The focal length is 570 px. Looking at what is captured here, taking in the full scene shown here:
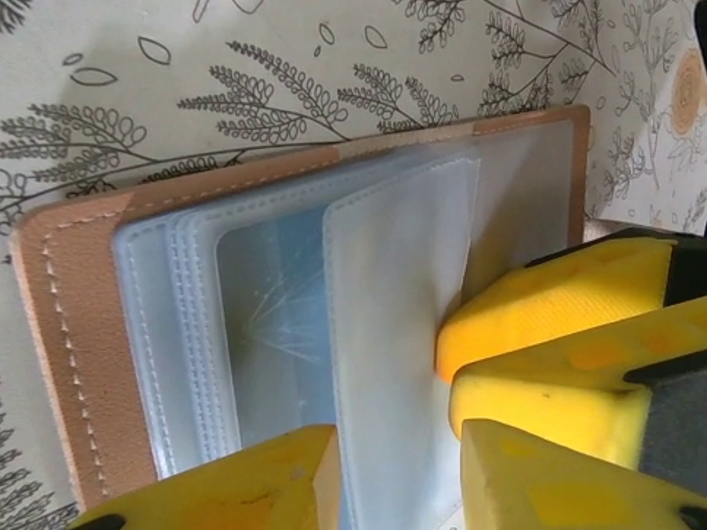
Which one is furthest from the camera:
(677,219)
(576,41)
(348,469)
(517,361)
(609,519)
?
(677,219)

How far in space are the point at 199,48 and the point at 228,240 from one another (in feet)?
0.104

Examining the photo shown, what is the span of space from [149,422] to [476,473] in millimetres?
54

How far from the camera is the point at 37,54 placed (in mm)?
79

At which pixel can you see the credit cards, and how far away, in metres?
[275, 330], 0.108 metres

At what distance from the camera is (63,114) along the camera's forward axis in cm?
8.3

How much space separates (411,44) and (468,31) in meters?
0.021

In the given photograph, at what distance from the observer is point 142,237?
8.6cm

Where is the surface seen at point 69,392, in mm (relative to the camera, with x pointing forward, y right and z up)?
(87, -42, -19)

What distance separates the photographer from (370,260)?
12.3 cm

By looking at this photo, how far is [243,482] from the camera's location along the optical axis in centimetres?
7.4

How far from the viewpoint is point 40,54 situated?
7.9 centimetres

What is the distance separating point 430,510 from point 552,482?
9.9 cm

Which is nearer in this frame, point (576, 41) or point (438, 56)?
point (438, 56)

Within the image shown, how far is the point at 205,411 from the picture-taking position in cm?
10.2

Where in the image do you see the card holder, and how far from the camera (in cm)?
(65, 330), 8.5 cm

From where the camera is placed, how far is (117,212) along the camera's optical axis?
0.277 feet

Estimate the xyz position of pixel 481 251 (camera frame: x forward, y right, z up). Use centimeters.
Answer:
(15.6, 3.5, 0.4)
